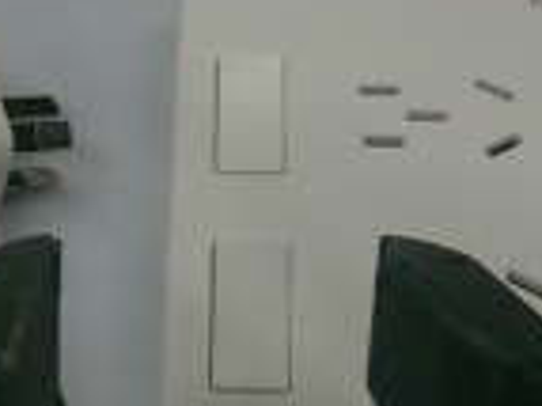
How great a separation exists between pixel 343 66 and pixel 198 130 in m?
0.034

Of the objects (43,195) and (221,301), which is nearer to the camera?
(221,301)

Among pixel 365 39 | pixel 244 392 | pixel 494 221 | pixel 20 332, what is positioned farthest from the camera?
pixel 365 39

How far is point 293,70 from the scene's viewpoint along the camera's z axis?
17.8 cm

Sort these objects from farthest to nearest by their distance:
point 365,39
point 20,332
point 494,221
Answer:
point 365,39 → point 494,221 → point 20,332

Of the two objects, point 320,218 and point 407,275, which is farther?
point 320,218

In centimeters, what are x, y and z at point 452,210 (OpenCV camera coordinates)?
(3.3, 0.2, 16.2)

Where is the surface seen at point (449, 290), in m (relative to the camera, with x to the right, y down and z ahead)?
(0.018, 0.009, 0.087)

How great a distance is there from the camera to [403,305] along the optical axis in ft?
0.299

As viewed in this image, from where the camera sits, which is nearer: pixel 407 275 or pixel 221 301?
pixel 407 275

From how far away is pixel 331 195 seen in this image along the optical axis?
162 mm

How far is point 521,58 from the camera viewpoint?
18.3cm

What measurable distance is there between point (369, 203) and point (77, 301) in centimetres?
6.4

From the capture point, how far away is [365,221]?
15.9 centimetres

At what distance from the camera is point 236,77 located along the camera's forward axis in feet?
0.575

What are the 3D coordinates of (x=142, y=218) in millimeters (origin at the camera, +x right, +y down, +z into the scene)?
(-29, 3, 185)

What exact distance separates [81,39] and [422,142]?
0.306 feet

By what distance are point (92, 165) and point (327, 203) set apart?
6.1cm

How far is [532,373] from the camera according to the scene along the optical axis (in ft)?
0.241

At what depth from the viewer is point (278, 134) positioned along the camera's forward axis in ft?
0.553

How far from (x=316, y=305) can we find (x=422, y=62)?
0.202ft

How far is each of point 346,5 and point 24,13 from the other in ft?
0.281

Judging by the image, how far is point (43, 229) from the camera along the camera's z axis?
0.593 ft
